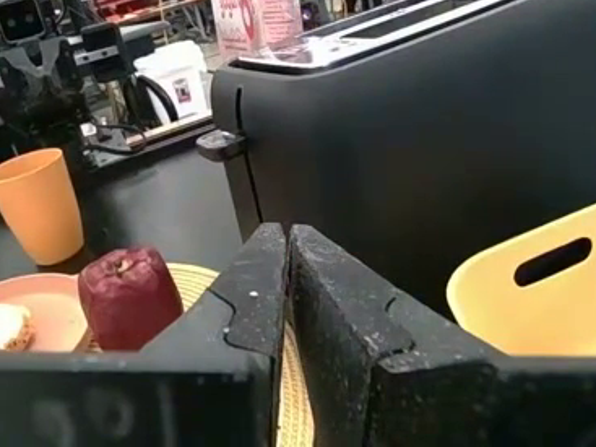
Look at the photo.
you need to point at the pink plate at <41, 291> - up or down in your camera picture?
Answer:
Down.
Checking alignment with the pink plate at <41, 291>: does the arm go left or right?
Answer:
Left.
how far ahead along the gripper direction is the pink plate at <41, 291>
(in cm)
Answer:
Approx. 29.0 centimetres.
